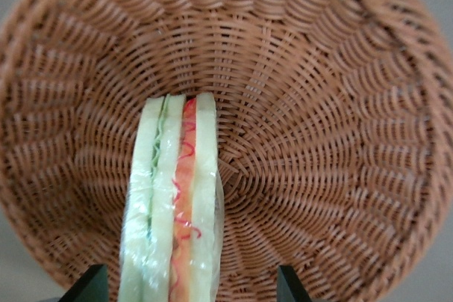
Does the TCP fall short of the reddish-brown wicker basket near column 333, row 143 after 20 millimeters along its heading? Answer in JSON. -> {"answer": true}
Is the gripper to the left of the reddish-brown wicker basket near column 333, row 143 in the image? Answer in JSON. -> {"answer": true}
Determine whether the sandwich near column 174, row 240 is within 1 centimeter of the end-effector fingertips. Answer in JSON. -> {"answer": false}
